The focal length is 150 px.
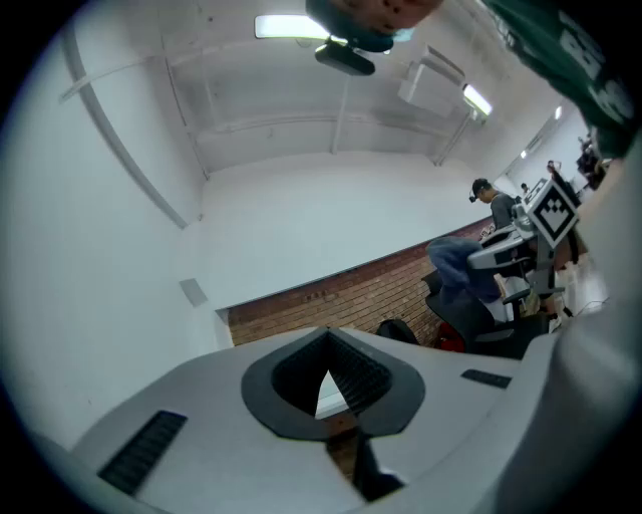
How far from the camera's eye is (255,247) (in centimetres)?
125.9

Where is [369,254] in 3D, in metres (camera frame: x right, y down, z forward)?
(0.426, -0.012, 1.365)

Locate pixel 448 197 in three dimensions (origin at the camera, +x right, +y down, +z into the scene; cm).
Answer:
(202.3, -94.7, 195.2)

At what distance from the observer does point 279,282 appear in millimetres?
1173

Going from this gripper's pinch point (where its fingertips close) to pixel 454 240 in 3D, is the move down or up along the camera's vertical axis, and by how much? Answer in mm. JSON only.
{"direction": "up", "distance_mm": 84}

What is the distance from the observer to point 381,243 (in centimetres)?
142.6

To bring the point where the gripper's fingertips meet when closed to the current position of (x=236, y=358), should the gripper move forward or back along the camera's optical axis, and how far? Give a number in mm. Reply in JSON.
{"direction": "back", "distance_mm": 47}

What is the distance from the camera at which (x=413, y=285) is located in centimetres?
144.5

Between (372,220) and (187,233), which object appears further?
(372,220)

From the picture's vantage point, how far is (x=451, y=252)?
240 mm

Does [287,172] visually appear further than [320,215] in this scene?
Yes

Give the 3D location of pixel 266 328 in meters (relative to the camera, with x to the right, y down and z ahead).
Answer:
(-0.476, 0.609, 1.150)

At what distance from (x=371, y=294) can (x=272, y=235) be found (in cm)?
106.8

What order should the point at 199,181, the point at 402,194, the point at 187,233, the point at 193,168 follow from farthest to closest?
the point at 402,194 → the point at 199,181 → the point at 193,168 → the point at 187,233

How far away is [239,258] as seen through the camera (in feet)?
3.946

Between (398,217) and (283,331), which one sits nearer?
(283,331)

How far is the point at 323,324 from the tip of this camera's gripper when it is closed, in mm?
1227

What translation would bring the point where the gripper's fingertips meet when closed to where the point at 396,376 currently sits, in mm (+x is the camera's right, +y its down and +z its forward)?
(24, -1, -59)

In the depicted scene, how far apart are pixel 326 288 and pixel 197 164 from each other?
204.0 centimetres

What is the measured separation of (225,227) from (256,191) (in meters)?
0.528

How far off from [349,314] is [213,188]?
2.037m

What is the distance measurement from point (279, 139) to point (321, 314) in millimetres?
2071

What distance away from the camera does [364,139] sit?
1.918 meters

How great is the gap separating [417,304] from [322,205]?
1420 mm

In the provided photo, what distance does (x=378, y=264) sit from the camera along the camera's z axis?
150.3 cm

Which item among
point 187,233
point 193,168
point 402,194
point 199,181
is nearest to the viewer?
point 187,233

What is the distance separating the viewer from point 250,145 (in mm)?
1519
